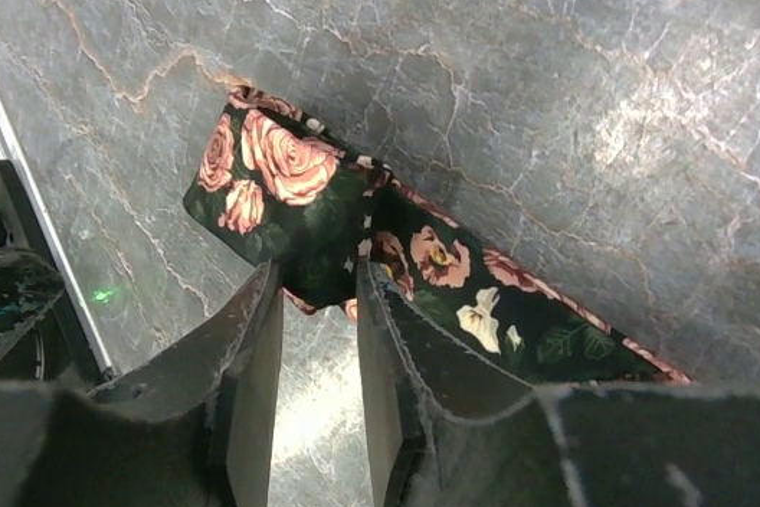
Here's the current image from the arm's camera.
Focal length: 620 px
how far forward along the gripper's axis is the cloth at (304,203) relative to the finger tips
In cm, please. -> Around 1.5 cm to go.
How far left or right of the fingertips is the cloth (cm)? -> Probably 0.3 cm left.
